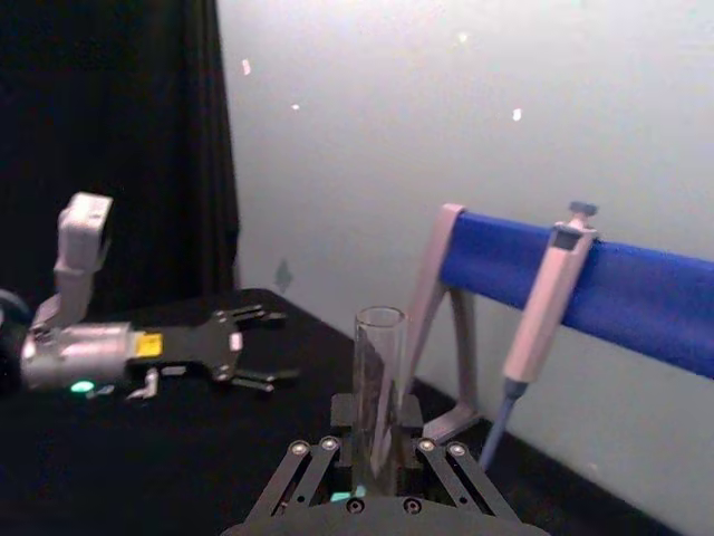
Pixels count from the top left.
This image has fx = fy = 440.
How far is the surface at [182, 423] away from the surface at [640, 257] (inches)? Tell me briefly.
Estimated: 19.1 inches.
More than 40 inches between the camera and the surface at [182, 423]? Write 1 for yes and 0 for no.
0
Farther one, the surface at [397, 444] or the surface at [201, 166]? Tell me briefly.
The surface at [201, 166], by depth.
